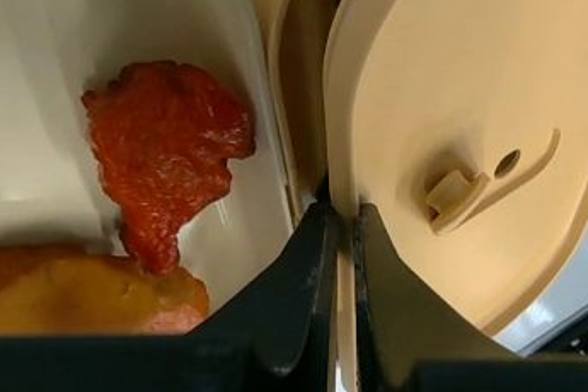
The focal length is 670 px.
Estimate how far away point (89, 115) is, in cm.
14.7
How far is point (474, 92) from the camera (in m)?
0.144
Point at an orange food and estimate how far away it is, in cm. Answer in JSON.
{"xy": [167, 126], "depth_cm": 14.1}
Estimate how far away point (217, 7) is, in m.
0.131
